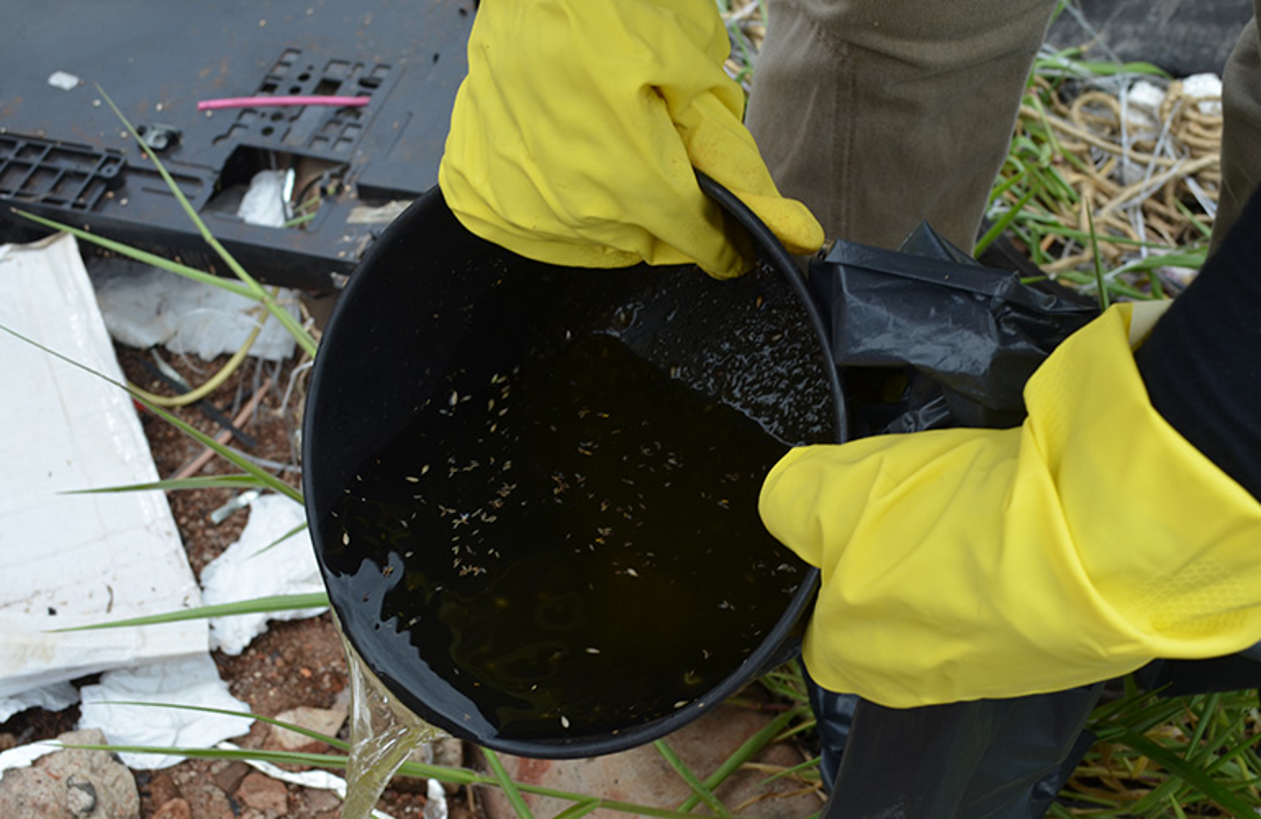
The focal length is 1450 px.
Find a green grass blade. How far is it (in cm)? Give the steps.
Position in the image: (218, 611)
Endpoints: (51, 631), (326, 598)
Apparent span = √((326 − 51)² + (631 − 598)²) = 277 px
Actual span ≈ 12.8 cm
Distance = focal length × actual span / apparent span = 1450 × 12.8 / 277 = 67.0 cm
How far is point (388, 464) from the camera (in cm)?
62.6
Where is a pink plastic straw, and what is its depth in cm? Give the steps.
Position in the image: (280, 102)
Endpoints: (197, 104), (370, 100)
Apparent span = √((370 − 197)² + (104 − 100)²) = 173 px
Actual span ≈ 10.0 cm
Distance = focal length × actual span / apparent span = 1450 × 10.0 / 173 = 83.8 cm
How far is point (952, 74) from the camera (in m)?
0.654
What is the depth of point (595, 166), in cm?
52.9
